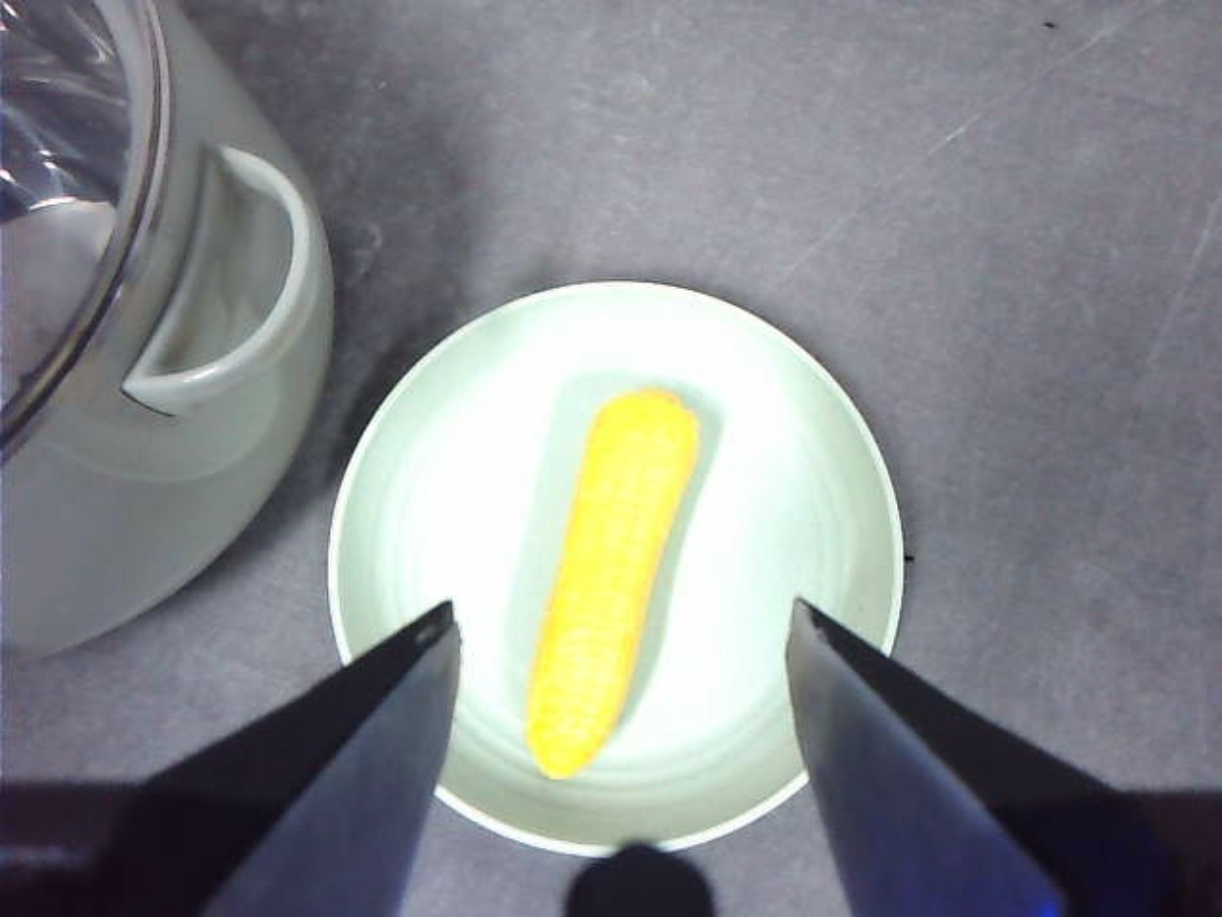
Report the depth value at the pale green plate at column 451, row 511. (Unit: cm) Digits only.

32.9

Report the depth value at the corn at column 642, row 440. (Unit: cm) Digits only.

29.5

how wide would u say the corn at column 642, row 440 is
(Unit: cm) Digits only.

3.1

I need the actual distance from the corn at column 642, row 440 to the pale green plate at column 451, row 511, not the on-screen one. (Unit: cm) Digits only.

8.4

